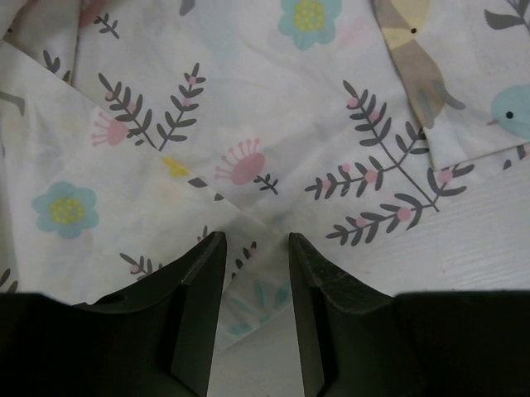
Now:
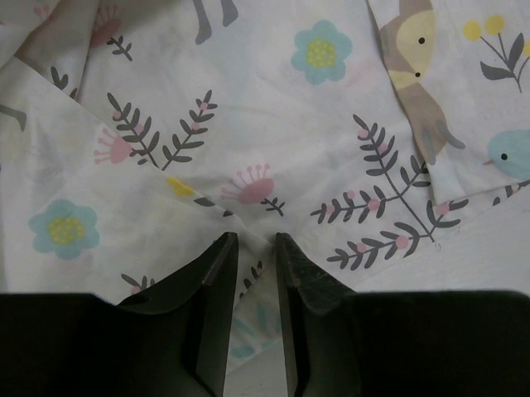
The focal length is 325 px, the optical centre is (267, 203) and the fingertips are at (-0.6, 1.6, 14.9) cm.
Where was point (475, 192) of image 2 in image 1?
[479, 155]
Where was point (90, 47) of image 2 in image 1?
[79, 28]
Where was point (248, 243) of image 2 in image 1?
[241, 225]
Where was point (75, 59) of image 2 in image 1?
[65, 41]
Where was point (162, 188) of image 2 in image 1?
[159, 168]
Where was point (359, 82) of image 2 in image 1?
[350, 43]
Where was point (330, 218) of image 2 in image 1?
[327, 194]
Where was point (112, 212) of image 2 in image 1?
[110, 193]
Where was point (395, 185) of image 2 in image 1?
[391, 154]
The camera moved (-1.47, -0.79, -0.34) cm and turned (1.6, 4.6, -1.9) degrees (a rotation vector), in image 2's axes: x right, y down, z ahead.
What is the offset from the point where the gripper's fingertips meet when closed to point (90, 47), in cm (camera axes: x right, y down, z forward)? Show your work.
Same point in image 1: (79, 28)
Lens distortion: small
Without the rotation = (79, 28) rotated by (-1.6, -4.6, 1.9) degrees = (52, 24)
Shift in x = 52 - 90 = -38 px
Pixels from centre = 52 - 267 = -215 px
Depth = (focal length × move right - pixels from centre × move ahead) / shift = (325 × (-1.47) - (-215) × (-0.34)) / (-38) = (-477.75 - 73.1) / (-38) = -550.85 / (-38) = 14.5 cm
Right of the camera = (x - centre x) × depth / focal length = (90 - 267) × 14.5 / 325 = -7.9 cm
Down from the camera = (y - centre y) × depth / focal length = (47 - 203) × 14.5 / 325 = -7.0 cm
Offset = (right, down, depth) - fingertips = (-7.9, -7.0, 14.5) - (-0.6, 1.6, 14.9) = (-7.3, -8.6, -0.4) cm
Would closing now pinch that exact spot? no
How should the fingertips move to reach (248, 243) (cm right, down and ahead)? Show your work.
Same point in image 1: (241, 225)
Lens distortion: small
Without the rotation = (241, 225) rotated by (-1.6, -4.6, 1.9) degrees = (214, 233)
Shift in x = 214 - 248 = -34 px
Pixels from centre = 214 - 267 = -53 px
Depth = (focal length × move right - pixels from centre × move ahead) / shift = (325 × (-1.47) - (-53) × (-0.34)) / (-34) = (-477.75 - 18.02) / (-34) = -495.77 / (-34) = 14.6 cm
Right of the camera = (x - centre x) × depth / focal length = (248 - 267) × 14.6 / 325 = -0.9 cm
Down from the camera = (y - centre y) × depth / focal length = (243 - 203) × 14.6 / 325 = 1.8 cm
Offset = (right, down, depth) - fingertips = (-0.9, 1.8, 14.6) - (-0.6, 1.6, 14.9) = (-0.3, 0.2, -0.3) cm
Would closing now pinch that exact spot? yes
